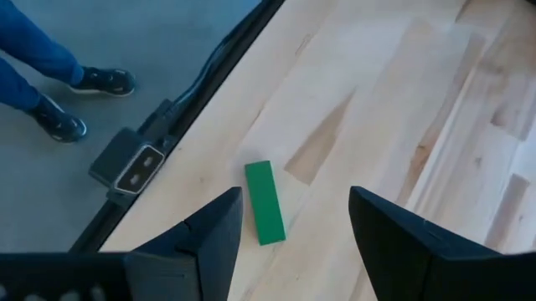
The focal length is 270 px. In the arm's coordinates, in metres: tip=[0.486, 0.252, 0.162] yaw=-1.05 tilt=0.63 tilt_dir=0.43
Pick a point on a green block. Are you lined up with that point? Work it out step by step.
Green block: at (265, 203)
Spot straight below the gripper: (274, 214)
Offset right in the picture ≈ -0.008 m
Offset up in the picture ≈ 0.009 m
Picture right, in the arm's axes = (cos(yaw), sin(yaw)) = (cos(-1.05), sin(-1.05)) = (0.498, -0.867)
Picture up, in the arm's axes = (-sin(yaw), cos(yaw)) = (0.867, 0.498)
Move = offset right × picture right + offset up × picture up = -0.008 × (0.498, -0.867) + 0.009 × (0.867, 0.498) = (0.004, 0.011) m
Goal = tip + move = (0.486, 0.252) + (0.004, 0.011) = (0.490, 0.263) m
Length of the move = √(0.004² + 0.011²) = 0.012 m
Lined up (within 0.02 m)? 0.012 < 0.02, so yes
